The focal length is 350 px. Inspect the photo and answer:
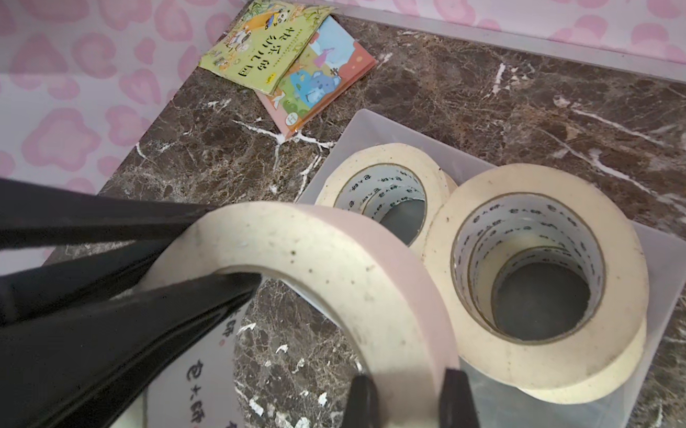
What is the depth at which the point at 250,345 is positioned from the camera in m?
0.38

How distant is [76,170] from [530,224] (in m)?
0.62

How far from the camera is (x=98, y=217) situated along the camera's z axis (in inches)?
4.12

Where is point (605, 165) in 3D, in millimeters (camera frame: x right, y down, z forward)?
(236, -41, 282)

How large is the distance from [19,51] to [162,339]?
0.57m

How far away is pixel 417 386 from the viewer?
7.8 cm

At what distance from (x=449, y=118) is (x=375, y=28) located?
194 millimetres

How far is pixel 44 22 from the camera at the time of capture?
0.50 meters

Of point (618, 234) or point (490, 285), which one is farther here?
point (490, 285)

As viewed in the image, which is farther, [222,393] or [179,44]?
[179,44]

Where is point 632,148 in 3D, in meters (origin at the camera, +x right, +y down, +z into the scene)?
(0.259, -0.055, 0.276)

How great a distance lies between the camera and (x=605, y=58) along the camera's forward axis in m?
0.32

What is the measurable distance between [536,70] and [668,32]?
0.12 m

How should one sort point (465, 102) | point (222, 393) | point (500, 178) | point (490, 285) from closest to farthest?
point (222, 393)
point (500, 178)
point (490, 285)
point (465, 102)

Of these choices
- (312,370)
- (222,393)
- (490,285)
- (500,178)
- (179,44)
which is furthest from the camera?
(179,44)

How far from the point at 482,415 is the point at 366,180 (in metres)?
0.20

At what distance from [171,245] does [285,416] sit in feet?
0.87

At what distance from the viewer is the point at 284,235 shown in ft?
0.33

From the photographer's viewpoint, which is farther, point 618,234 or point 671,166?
point 671,166

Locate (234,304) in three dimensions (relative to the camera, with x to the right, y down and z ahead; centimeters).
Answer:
(-3.2, 2.6, 11.6)

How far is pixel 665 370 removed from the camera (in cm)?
21.9

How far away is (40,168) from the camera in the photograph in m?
0.55

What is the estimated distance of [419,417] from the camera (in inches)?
3.03
